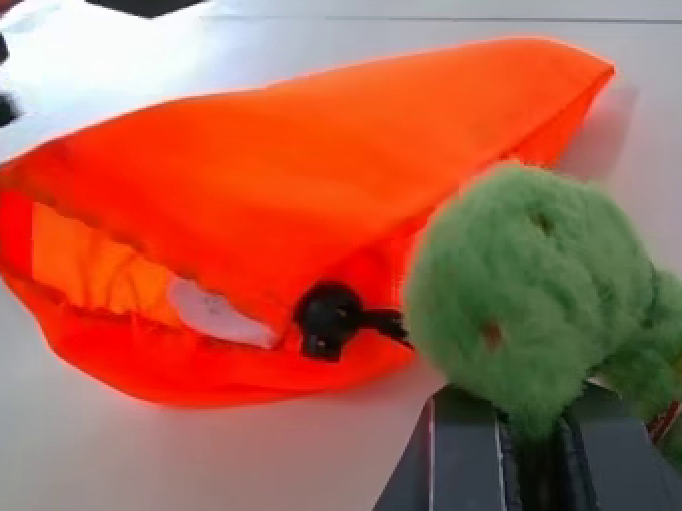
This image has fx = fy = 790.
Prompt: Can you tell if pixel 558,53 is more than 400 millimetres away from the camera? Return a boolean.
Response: false

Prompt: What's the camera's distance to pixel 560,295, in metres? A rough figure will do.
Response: 0.08 metres

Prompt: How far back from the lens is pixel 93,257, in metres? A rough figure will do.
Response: 0.24 metres

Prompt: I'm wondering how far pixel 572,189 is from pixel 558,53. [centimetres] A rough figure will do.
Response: 21 centimetres

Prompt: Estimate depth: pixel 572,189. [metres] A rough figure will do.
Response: 0.09 metres

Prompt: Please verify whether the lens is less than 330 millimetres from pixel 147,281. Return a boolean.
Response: true

